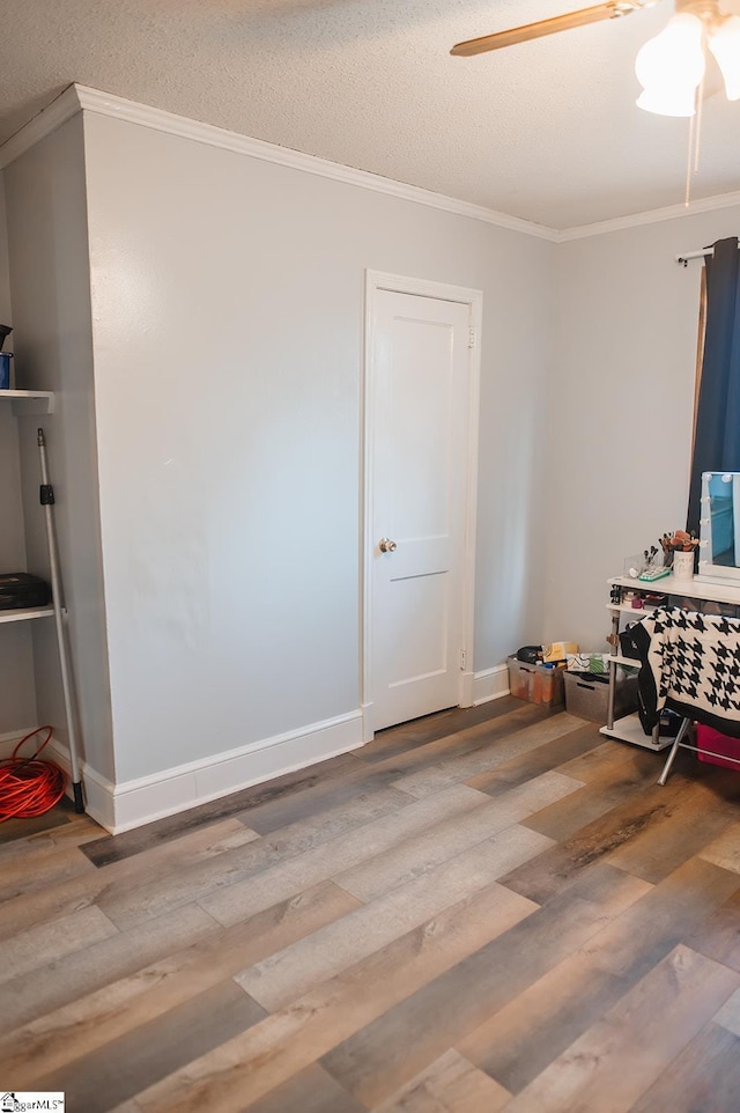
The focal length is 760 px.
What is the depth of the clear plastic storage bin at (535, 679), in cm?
422.3
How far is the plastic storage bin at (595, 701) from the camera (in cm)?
399.8
